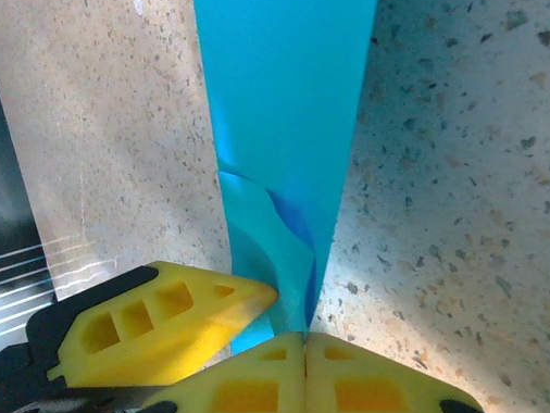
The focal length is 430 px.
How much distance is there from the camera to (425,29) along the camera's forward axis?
0.077 metres

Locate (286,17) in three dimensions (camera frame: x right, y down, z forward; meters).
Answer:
(0.003, -0.045, 0.100)

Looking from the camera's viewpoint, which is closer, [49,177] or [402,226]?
[402,226]

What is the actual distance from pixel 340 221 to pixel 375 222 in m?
0.012

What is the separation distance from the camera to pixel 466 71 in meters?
0.073

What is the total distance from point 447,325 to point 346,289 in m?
0.030

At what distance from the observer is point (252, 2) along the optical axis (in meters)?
0.108

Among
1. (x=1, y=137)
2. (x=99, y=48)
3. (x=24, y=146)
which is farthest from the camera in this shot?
(x=1, y=137)

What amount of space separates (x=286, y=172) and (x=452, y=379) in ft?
0.214

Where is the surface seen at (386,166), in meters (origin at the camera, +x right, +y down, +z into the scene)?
(0.025, -0.009, 0.093)

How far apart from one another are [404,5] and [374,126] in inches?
0.99

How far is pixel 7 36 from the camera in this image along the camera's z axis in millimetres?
398

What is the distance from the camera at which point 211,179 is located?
0.160m

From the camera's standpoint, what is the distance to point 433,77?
0.259ft

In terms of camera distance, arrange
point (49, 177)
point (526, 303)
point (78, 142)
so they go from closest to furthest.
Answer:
1. point (526, 303)
2. point (78, 142)
3. point (49, 177)

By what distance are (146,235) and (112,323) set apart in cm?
10.5

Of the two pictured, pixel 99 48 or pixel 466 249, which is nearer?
pixel 466 249

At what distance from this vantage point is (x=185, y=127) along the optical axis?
165 millimetres

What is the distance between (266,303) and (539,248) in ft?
0.285

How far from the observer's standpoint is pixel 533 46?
0.064m

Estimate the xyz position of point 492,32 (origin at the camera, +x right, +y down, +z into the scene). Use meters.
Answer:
(0.037, -0.029, 0.068)

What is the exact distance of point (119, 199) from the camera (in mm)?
257

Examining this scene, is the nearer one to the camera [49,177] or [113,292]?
[113,292]
